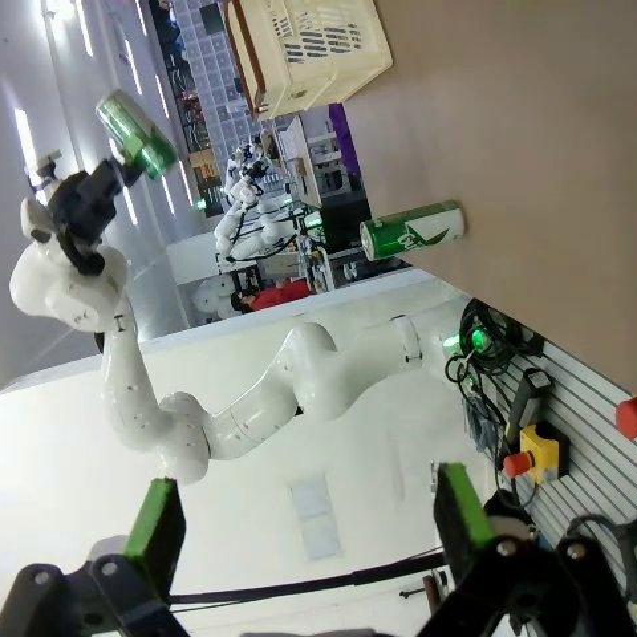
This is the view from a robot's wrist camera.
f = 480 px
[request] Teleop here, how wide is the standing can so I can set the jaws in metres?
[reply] roughly 0.051 meters
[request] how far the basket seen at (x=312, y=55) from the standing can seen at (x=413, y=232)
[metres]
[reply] roughly 0.300 meters
